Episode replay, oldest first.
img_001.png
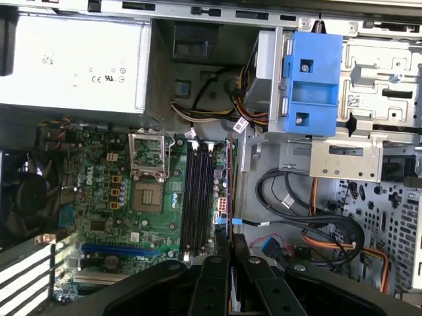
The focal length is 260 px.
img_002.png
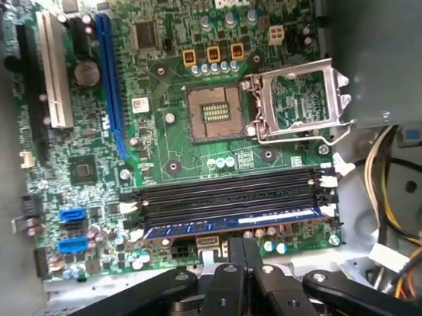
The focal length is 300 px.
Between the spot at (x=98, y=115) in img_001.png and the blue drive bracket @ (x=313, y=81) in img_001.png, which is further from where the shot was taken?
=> The spot at (x=98, y=115) in img_001.png is the more distant one.
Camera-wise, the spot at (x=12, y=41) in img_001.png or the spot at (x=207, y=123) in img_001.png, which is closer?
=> The spot at (x=12, y=41) in img_001.png is closer to the camera.
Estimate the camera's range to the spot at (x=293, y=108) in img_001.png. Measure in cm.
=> The spot at (x=293, y=108) in img_001.png sits about 20.8 centimetres away.
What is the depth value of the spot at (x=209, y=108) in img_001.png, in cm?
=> Roughly 37.2 centimetres.
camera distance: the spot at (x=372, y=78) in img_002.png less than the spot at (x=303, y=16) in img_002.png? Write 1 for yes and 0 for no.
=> 1
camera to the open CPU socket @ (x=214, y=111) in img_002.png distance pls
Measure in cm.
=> 23.5 centimetres.
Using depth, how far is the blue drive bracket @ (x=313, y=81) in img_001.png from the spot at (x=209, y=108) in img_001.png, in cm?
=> Somewhere around 18.6 centimetres.
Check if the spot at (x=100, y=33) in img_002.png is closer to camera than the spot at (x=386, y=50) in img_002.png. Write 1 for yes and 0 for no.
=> 0
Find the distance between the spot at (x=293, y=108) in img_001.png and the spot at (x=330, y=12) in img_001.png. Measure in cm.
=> About 8.4 centimetres.
